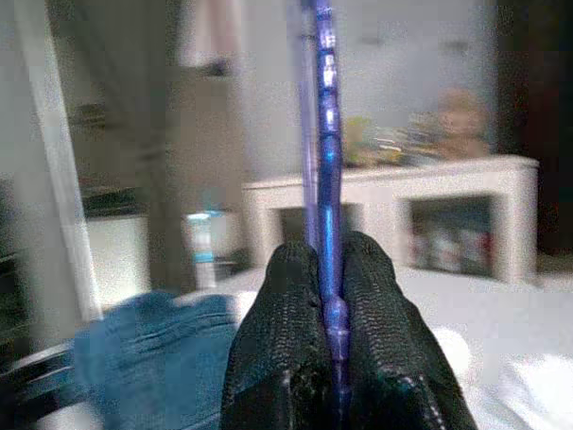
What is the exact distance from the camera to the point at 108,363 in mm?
218

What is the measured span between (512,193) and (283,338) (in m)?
1.09

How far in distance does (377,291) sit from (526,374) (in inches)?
16.29

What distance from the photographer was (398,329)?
0.06 metres

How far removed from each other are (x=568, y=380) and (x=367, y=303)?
0.40 meters

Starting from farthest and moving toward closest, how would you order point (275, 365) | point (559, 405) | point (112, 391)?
1. point (559, 405)
2. point (112, 391)
3. point (275, 365)

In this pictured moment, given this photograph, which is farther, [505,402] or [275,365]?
[505,402]

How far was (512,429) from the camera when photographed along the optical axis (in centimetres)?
34.1

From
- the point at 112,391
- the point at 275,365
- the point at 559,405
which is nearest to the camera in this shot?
the point at 275,365

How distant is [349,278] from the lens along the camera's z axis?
0.08 m

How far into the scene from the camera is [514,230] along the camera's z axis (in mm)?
999

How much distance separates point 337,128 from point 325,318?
0.148 feet

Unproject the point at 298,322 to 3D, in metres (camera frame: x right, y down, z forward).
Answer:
(0.002, 0.018, 0.063)

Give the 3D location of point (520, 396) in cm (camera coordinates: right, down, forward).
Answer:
(23.2, 18.0, 37.9)

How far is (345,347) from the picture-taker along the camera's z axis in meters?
0.07

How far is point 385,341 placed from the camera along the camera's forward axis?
0.06 metres

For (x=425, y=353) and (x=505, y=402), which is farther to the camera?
(x=505, y=402)

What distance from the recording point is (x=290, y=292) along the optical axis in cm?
6.9

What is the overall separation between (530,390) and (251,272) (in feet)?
1.91

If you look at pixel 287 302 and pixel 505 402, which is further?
pixel 505 402

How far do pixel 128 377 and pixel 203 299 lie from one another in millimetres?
79

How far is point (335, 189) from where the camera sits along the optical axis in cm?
9.2

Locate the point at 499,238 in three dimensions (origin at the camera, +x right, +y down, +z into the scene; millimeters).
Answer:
(565, 63, 1012)
